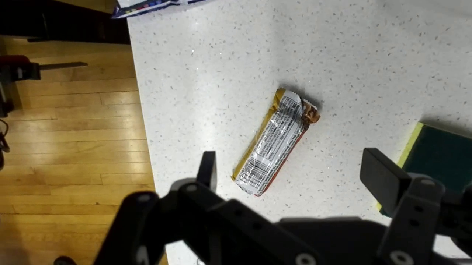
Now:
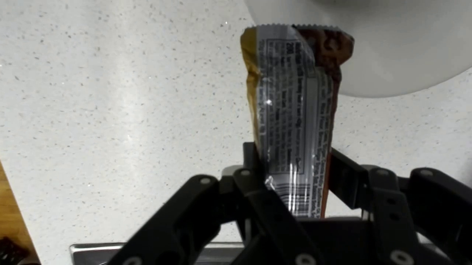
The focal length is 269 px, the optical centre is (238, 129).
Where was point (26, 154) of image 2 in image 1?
[171, 157]
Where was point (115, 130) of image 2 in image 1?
[242, 127]
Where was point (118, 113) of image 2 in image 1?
[246, 109]
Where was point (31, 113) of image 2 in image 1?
[179, 118]
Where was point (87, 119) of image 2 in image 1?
[220, 118]
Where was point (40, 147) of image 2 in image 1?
[181, 149]
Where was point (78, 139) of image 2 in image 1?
[212, 139]
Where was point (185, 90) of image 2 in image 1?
[304, 79]
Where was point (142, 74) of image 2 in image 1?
[266, 69]
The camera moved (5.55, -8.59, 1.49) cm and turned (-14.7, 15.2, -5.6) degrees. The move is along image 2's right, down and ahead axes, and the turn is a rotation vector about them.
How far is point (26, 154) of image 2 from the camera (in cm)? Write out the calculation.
Same point in image 1: (171, 157)
Lens distortion: small
Without the rotation = (171, 157) rotated by (14.7, -15.2, 5.6) degrees = (87, 75)
Shift in y = 75 - 154 = -79 px
Pixels from centre = 75 - 129 = -54 px
Depth = (focal length * move down - pixels from centre * move ahead) / shift = (269 * (-8.59) - (-54) * 1.49) / (-79) = (-2310.71 - (-80.46)) / (-79) = -2230.25 / (-79) = 28.2 cm
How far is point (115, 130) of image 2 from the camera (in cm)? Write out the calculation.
Same point in image 1: (242, 127)
Lens distortion: small
Without the rotation = (242, 127) rotated by (14.7, -15.2, 5.6) degrees = (171, 51)
Shift in y = 51 - 130 = -79 px
Pixels from centre = 51 - 129 = -78 px
Depth = (focal length * move down - pixels from centre * move ahead) / shift = (269 * (-8.59) - (-78) * 1.49) / (-79) = (-2310.71 - (-116.22)) / (-79) = -2194.49 / (-79) = 27.8 cm
